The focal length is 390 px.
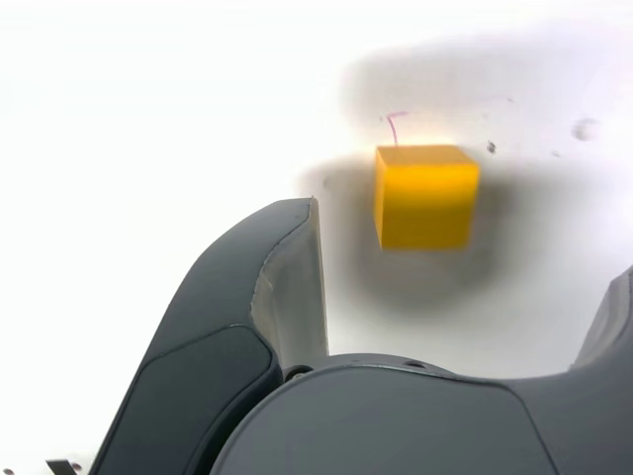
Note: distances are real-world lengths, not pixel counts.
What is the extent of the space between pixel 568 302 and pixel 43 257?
1.054 feet

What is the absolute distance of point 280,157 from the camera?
20.2 cm

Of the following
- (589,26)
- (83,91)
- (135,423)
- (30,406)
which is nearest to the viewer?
(135,423)

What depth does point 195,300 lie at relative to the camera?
83 millimetres

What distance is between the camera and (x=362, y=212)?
0.695ft

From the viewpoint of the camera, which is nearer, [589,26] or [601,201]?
[589,26]

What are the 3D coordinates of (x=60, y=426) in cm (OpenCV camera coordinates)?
(-20.1, 15.0, 30.5)

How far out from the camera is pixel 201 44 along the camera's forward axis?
0.593 feet

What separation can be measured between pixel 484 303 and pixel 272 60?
18.1 cm

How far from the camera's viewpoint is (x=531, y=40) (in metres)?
0.17

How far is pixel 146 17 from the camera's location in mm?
177

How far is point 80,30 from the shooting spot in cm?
18.1

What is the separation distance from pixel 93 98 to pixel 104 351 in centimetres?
17.1

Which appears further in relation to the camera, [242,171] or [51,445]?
[51,445]

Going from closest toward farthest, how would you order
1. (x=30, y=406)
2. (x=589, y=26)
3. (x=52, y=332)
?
1. (x=589, y=26)
2. (x=52, y=332)
3. (x=30, y=406)

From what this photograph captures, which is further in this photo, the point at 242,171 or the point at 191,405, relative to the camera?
the point at 242,171

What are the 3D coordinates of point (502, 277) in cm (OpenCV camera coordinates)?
(11.1, 2.3, 22.4)

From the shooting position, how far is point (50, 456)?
323 mm

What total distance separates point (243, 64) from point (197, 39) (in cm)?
2.4

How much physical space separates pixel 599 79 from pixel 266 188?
16.8 centimetres

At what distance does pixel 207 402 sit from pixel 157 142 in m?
0.17

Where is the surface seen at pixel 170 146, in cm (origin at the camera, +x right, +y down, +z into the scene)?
(-7.5, -4.8, 20.3)

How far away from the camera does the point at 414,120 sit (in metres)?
0.19
